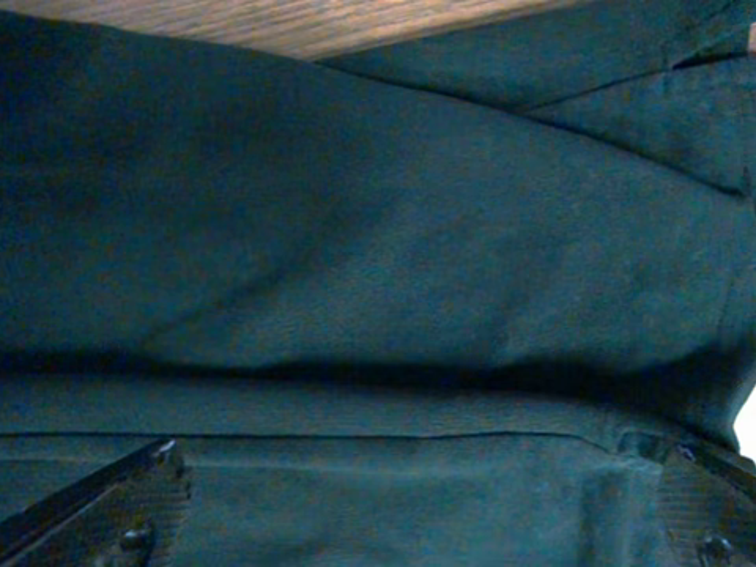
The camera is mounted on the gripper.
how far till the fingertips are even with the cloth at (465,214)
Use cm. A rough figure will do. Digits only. 13
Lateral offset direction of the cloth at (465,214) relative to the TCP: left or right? right
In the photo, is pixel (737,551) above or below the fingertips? below
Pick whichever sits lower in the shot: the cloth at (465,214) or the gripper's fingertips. the gripper's fingertips
